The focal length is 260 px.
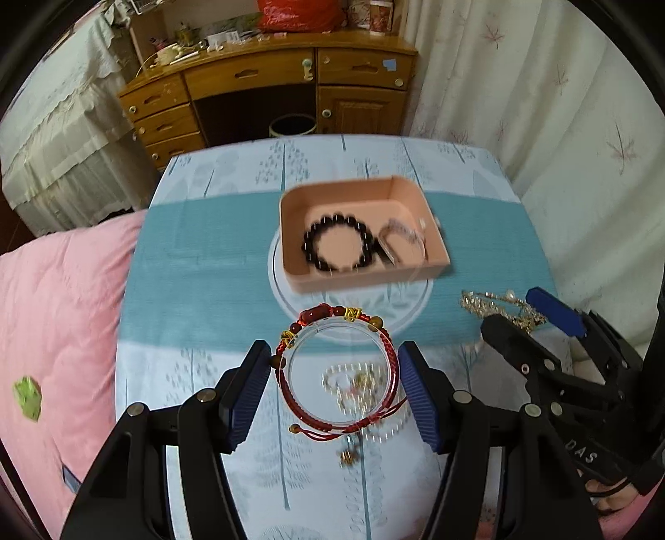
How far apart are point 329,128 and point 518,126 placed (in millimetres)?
748

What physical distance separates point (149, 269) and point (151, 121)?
0.938 m

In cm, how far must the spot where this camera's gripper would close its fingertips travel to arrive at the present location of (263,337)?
15.8

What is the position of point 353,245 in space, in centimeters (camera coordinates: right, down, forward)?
(2.7, -4.4, 31.2)

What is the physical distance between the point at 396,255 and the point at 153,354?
0.329 metres

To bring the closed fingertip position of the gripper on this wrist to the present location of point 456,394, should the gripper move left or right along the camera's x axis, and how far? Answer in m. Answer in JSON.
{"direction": "right", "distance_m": 0.042}

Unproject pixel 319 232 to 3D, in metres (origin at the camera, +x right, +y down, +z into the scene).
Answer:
(-0.014, -0.062, 0.315)

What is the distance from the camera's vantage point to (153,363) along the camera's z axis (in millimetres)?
250

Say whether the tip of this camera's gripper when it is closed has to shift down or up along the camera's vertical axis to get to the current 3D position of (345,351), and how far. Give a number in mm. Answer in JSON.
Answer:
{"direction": "down", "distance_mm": 39}

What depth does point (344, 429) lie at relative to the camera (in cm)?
11.1

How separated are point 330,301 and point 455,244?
0.619ft

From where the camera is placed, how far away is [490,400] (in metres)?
0.236

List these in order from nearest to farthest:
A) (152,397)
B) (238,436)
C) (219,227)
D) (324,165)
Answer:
(238,436), (152,397), (219,227), (324,165)

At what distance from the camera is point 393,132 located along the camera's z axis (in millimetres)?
910

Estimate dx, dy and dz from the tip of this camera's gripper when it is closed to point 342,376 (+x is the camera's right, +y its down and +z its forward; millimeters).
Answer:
(12, 64, 122)

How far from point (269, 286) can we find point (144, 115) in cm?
107.8

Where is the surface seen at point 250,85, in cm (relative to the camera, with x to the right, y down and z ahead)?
(-29.1, -70.9, 69.0)

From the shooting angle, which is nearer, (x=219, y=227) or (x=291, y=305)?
(x=291, y=305)

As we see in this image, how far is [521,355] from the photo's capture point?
102 mm

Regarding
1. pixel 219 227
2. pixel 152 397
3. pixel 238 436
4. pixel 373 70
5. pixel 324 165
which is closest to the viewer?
pixel 238 436

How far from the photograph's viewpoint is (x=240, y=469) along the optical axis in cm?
20.8

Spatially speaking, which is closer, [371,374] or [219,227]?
[371,374]

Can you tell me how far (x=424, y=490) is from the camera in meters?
0.198

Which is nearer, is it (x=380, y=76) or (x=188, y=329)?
(x=188, y=329)

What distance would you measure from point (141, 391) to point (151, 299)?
124mm

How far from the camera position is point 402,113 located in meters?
0.817

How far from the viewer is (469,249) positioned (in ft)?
1.034
